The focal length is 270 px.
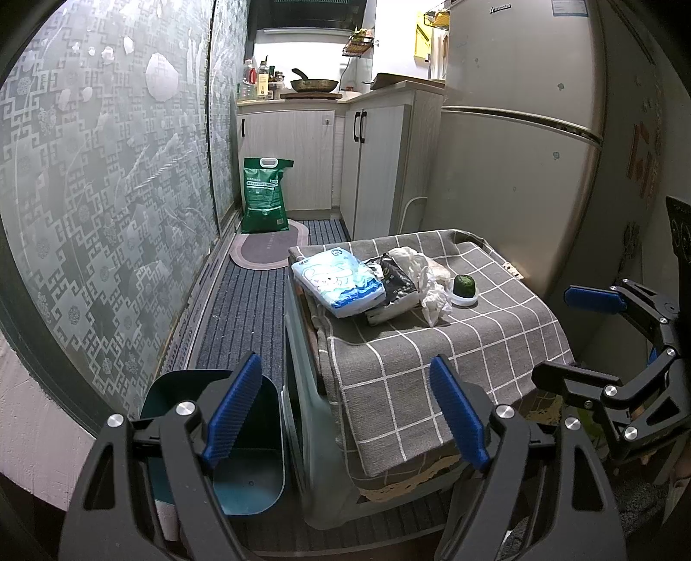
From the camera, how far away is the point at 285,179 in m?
1.403

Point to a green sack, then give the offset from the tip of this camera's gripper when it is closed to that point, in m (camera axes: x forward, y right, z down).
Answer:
(264, 193), offset (1.192, -0.419, -0.530)

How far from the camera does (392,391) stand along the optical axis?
0.592 feet

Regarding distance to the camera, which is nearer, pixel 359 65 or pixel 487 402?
pixel 487 402

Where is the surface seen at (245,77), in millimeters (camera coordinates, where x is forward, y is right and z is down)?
(1033, -527, -1136)

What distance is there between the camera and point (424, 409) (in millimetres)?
180

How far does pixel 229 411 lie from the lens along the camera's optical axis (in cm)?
7.9

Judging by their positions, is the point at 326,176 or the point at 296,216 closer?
the point at 326,176

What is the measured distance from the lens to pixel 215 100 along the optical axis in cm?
89.2

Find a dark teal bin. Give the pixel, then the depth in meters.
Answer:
(242, 453), 0.480 meters

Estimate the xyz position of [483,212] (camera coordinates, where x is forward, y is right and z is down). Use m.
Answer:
(0.402, 0.243, -0.128)

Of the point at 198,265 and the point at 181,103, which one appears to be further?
the point at 198,265

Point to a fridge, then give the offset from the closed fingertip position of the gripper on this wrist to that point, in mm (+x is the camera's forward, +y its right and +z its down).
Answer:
[518, 150], offset (157, 258, -233)

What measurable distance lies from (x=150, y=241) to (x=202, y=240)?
0.379 meters

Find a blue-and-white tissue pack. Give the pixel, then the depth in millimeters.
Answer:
(337,280), 222 millimeters

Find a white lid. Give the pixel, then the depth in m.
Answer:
(465,302), 0.268 m

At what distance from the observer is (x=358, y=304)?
206 mm

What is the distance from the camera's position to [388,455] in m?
0.159

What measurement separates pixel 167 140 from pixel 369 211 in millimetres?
706

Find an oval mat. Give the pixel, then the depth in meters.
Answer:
(268, 245), 1.291 meters

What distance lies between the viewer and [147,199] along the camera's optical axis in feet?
1.540

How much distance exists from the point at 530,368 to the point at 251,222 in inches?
55.43

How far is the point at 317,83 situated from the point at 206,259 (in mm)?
1222
